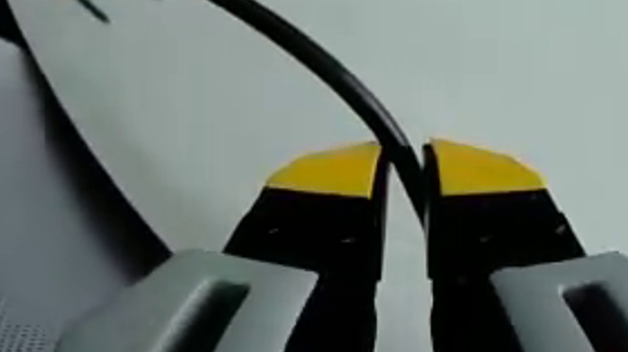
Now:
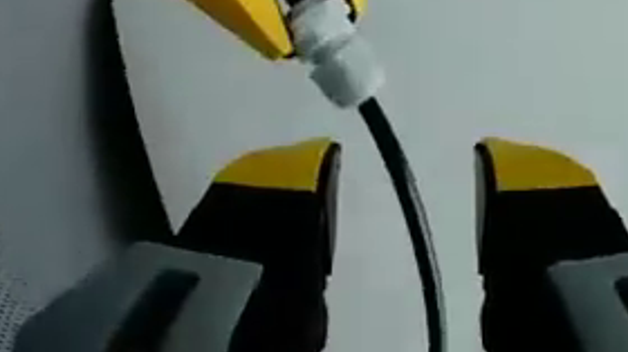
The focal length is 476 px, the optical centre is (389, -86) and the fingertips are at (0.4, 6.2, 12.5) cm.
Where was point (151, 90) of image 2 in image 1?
[116, 139]
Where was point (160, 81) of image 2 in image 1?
[124, 128]
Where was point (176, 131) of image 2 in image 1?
[154, 162]
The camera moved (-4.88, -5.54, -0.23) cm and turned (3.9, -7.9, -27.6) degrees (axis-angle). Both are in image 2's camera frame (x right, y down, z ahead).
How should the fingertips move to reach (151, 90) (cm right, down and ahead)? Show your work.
Same point in image 1: (116, 139)
Lens distortion: too large to triangulate
Estimated depth ≈ 27.3 cm
Right of the camera ≈ -15.9 cm
Down from the camera ≈ 11.8 cm
Offset = (right, down, depth) - fingertips = (-15.9, 11.8, 27.3) - (0.4, 6.2, 12.5) = (-16.3, 5.6, 14.8) cm
Between the fingers? no
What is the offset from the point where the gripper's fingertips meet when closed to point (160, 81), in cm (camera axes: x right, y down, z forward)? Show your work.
Same point in image 1: (124, 128)
Lens distortion: too large to triangulate
Estimated depth ≈ 28.0 cm
Right of the camera ≈ -15.5 cm
Down from the camera ≈ 11.3 cm
Offset = (right, down, depth) - fingertips = (-15.5, 11.3, 28.0) - (0.4, 6.2, 12.5) = (-15.9, 5.1, 15.5) cm
Between the fingers? no
